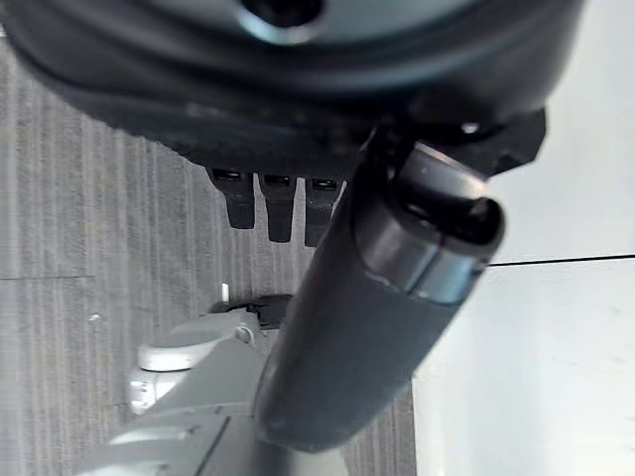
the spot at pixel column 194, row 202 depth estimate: 61.8 cm
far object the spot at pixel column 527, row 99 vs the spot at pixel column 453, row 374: the spot at pixel column 453, row 374
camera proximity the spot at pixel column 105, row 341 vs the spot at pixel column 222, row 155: the spot at pixel column 222, row 155
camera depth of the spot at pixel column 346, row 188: 5.8 cm
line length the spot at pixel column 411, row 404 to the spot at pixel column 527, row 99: 80.7 cm
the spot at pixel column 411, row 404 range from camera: 73.0 cm
